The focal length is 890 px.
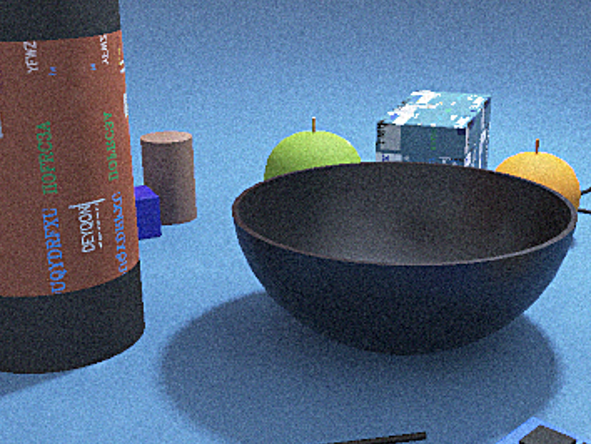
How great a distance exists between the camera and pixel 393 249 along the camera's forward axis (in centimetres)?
52.9

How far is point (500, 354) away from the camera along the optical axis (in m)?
0.438

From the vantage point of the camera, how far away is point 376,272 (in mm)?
377

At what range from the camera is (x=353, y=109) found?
1035 millimetres

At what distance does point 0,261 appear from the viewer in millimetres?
416

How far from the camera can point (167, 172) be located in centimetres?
63.0

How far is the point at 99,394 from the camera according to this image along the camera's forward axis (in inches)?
16.22

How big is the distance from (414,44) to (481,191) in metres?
1.130

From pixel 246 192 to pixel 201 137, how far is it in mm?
435

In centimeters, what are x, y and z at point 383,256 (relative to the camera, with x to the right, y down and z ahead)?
(5.2, 2.0, 52.8)

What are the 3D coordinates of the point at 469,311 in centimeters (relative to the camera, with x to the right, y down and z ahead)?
(7.7, 4.0, 38.9)

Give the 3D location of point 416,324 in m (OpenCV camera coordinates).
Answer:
(0.054, 0.046, 0.392)

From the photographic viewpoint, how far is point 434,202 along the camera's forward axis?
1.746 feet

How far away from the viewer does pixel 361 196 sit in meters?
0.536
